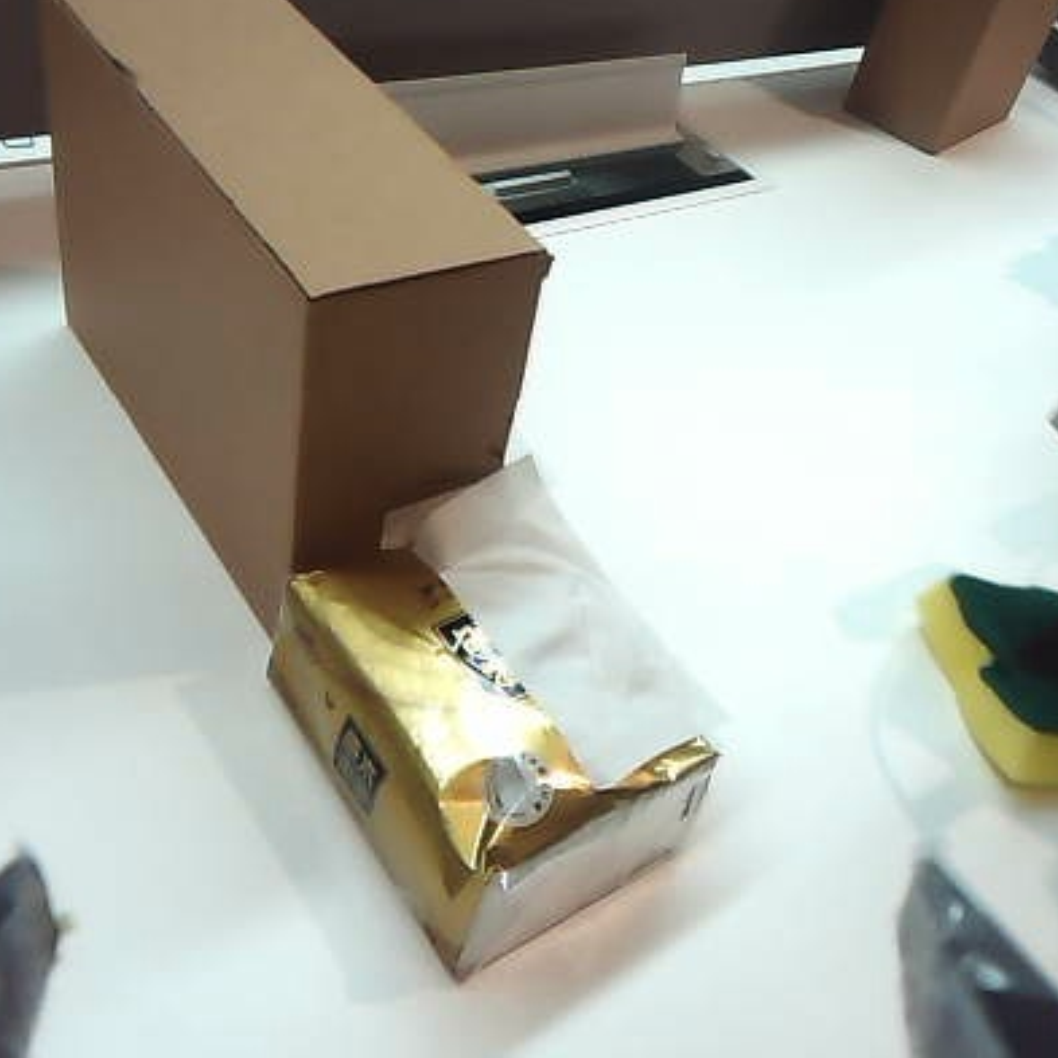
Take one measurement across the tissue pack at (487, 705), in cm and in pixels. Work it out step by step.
Real size ~ 13.8 cm
Opposite edges: (394, 552), (602, 895)
Size in pixels = sqrt((602 - 394)**2 + (895 - 552)**2) = 401 px
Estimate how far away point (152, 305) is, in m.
0.487
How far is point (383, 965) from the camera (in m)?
0.389
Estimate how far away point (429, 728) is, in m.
0.392
